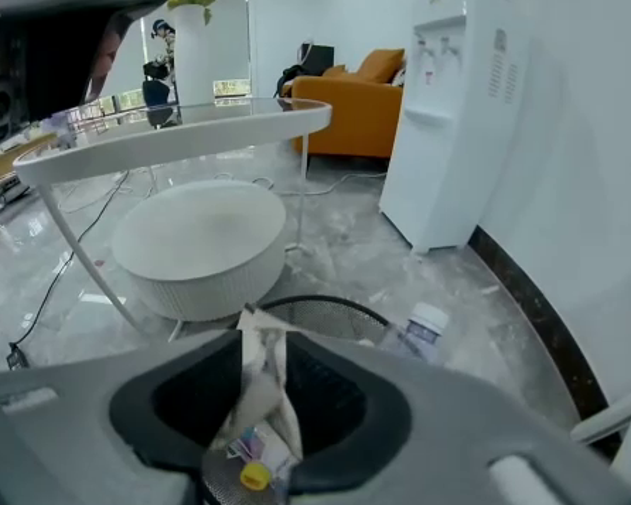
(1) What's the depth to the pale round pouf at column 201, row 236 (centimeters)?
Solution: Close to 42.2 centimeters.
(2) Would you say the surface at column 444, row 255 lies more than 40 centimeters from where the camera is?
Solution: Yes.
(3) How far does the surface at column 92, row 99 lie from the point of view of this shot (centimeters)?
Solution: Somewhere near 6.9 centimeters.
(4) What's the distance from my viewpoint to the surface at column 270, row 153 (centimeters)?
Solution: Its depth is about 156.7 centimeters.
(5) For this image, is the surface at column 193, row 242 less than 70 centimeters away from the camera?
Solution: Yes.
